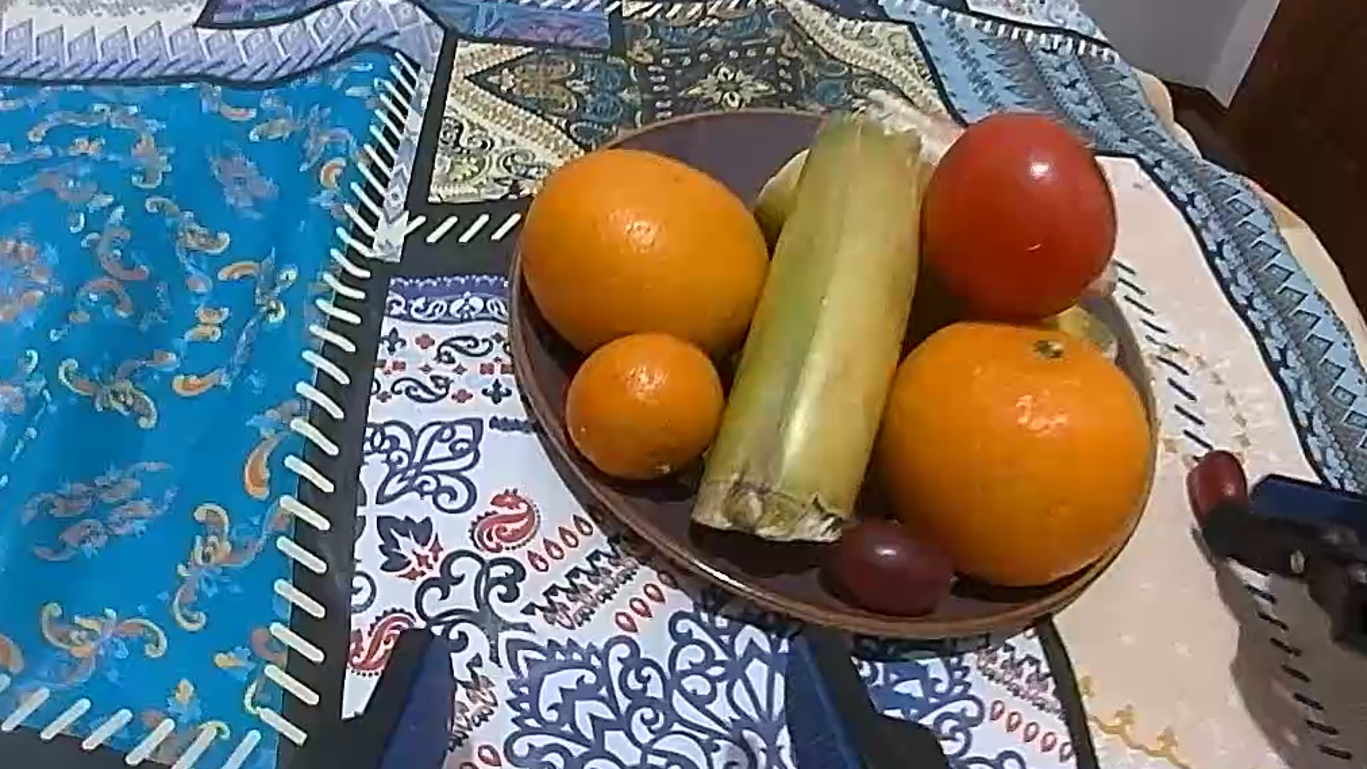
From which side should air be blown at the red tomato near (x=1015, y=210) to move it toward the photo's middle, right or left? right
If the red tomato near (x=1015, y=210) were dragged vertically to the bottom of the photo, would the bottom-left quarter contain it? no
